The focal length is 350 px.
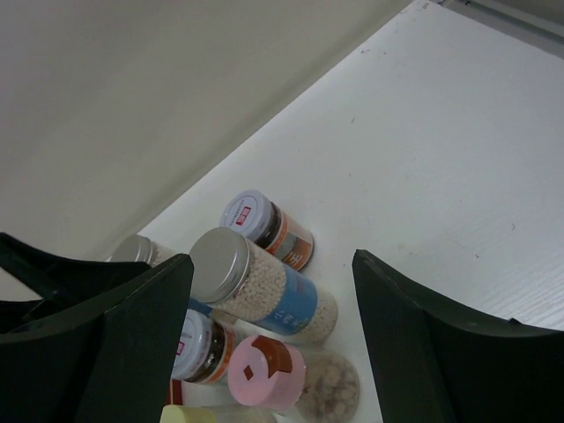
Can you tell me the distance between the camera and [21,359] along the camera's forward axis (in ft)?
0.177

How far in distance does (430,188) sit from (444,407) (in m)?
0.309

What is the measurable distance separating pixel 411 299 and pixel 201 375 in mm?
272

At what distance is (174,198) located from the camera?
67.0 centimetres

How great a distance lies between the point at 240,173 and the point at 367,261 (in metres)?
0.460

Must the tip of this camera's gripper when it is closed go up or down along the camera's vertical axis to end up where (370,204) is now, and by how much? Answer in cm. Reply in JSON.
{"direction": "up", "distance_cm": 3.1}

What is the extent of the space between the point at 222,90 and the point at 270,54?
96mm

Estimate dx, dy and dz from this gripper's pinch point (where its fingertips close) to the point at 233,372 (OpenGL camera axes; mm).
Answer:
(-31, -94, -99)

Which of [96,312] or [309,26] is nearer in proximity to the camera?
[96,312]

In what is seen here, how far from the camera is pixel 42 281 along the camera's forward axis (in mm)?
229

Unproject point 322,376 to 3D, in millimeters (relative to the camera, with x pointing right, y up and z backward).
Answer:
(33, -136, -289)

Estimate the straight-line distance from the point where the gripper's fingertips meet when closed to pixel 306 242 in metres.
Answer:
0.238

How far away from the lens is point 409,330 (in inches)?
3.23

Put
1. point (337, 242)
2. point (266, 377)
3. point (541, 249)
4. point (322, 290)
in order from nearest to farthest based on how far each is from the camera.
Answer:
point (266, 377)
point (541, 249)
point (322, 290)
point (337, 242)

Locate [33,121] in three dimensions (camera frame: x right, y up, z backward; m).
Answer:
(-0.377, 0.141, -0.516)

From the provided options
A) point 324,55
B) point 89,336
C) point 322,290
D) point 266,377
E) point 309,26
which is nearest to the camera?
point 89,336

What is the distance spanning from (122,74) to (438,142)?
1.452 feet

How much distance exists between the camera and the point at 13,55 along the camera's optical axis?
45.3cm

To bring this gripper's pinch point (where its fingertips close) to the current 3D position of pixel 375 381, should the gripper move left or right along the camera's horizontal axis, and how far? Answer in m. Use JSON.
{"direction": "right", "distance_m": 0.036}

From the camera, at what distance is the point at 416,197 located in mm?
352

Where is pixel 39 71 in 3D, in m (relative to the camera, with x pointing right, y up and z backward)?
(-0.338, 0.197, -0.473)

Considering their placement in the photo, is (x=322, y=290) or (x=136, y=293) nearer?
(x=136, y=293)

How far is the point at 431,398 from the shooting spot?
0.232ft

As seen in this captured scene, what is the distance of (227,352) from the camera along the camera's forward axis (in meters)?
0.321

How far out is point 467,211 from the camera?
0.314m

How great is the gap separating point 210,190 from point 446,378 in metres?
0.558
